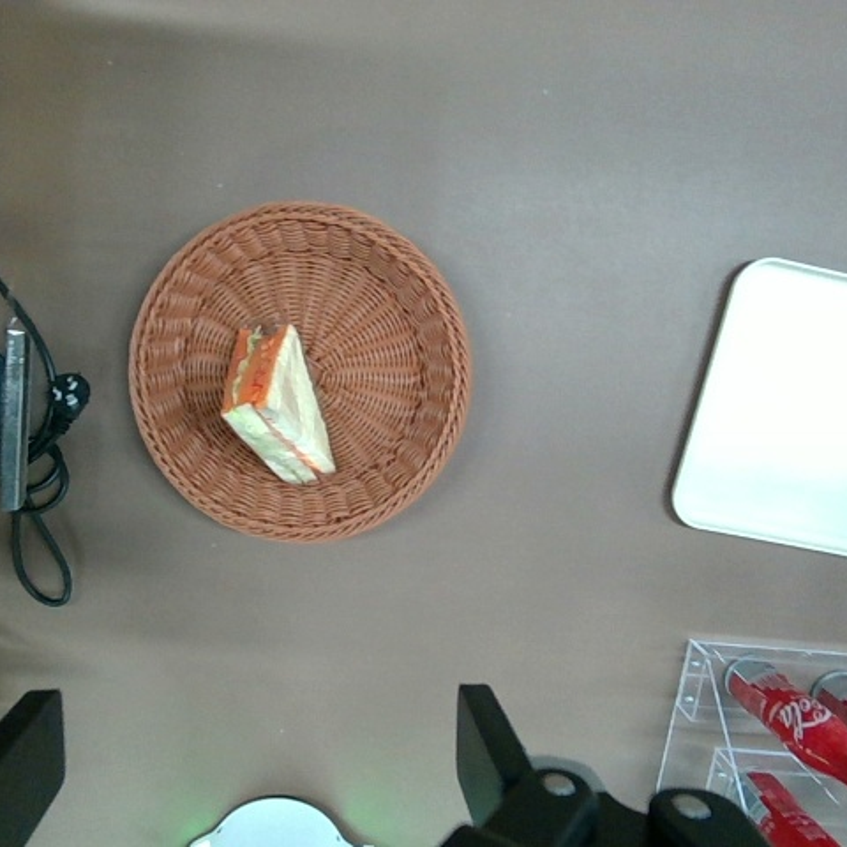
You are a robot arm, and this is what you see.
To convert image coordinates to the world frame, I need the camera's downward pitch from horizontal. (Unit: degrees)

78

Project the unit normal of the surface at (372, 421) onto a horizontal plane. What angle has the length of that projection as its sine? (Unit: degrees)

1

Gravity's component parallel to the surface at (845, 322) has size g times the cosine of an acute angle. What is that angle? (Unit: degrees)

90

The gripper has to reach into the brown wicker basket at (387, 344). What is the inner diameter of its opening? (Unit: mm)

273

